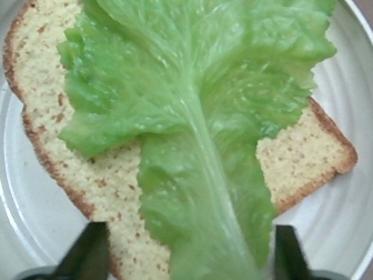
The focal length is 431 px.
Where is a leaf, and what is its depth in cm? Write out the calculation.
Position in the image: (197, 66)
Endpoints: (69, 121), (293, 121)
Size in pixels = 293 - 69 = 224 px
Real size ≈ 9.4 cm
Distance = focal length * real size / size in pixels = 431 * 9.4 / 224 = 18.1 cm
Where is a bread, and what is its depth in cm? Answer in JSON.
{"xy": [47, 87], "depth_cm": 18.3}
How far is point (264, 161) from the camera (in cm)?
18.5
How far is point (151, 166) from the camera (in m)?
0.16
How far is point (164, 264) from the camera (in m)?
0.17
